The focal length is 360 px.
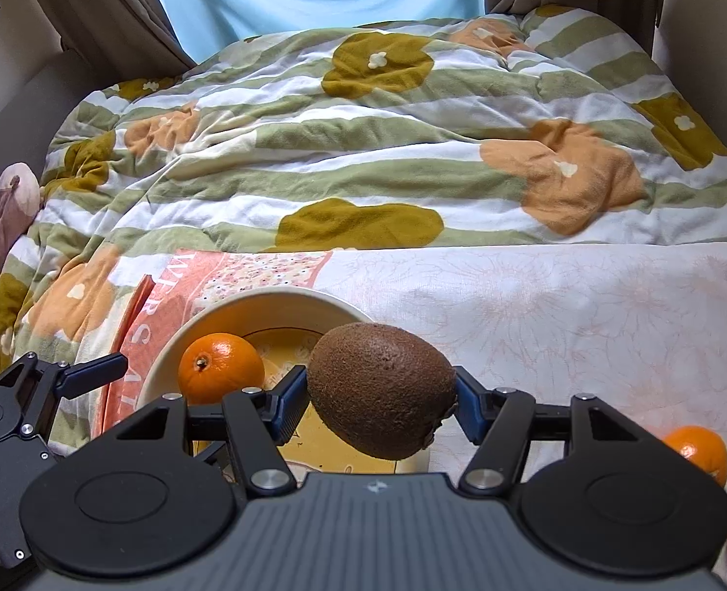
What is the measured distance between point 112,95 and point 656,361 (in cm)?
145.6

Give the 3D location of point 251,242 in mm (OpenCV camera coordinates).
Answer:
(-179, -84, 561)

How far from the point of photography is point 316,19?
1022 millimetres

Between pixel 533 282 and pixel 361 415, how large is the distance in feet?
0.600

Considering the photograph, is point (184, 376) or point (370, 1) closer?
point (184, 376)

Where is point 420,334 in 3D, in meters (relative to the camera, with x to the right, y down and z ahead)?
(0.037, 0.026, 0.238)

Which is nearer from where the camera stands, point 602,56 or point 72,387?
point 72,387

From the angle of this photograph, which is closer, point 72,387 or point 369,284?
point 72,387

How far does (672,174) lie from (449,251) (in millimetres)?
529

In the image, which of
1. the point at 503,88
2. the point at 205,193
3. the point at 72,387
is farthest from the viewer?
the point at 205,193

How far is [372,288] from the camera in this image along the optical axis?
26.4 cm

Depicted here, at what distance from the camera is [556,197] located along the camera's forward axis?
46.9 cm

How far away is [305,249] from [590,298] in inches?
15.83

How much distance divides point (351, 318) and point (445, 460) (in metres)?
0.103

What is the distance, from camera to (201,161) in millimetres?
668

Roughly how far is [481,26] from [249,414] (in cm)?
106.0

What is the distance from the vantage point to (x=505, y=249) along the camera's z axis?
0.919ft

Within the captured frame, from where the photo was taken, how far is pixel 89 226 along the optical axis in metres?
0.676

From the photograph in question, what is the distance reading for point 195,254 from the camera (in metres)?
0.346

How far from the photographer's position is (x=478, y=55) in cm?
59.7

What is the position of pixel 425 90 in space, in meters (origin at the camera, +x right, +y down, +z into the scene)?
(0.116, -0.389, 0.609)

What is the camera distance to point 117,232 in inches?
26.20

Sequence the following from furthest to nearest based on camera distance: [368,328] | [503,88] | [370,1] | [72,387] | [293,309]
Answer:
[370,1] → [503,88] → [293,309] → [72,387] → [368,328]
